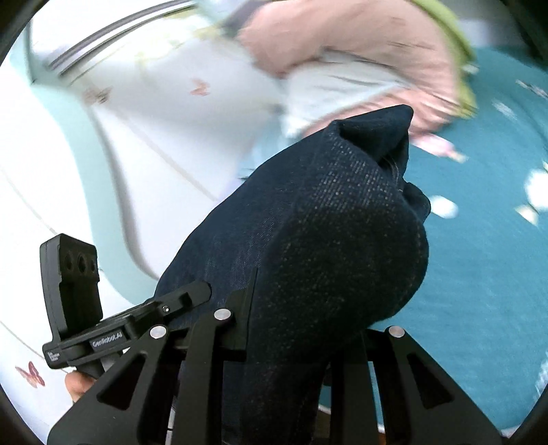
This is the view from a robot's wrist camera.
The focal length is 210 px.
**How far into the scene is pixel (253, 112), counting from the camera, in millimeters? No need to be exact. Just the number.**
779

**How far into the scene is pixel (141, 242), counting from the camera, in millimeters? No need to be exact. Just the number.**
502

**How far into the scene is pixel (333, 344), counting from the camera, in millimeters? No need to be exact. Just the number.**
68

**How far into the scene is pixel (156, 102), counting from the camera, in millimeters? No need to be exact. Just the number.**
520

